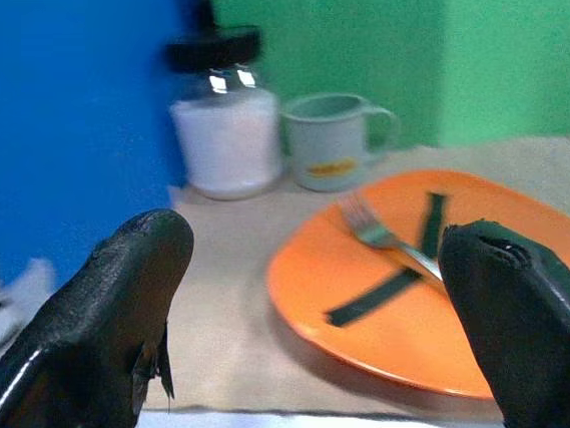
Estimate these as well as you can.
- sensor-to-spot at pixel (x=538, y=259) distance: 7.2 centimeters.
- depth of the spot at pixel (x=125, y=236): 7.6 centimeters.
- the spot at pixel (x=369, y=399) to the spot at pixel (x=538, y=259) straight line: 18.0 centimeters.
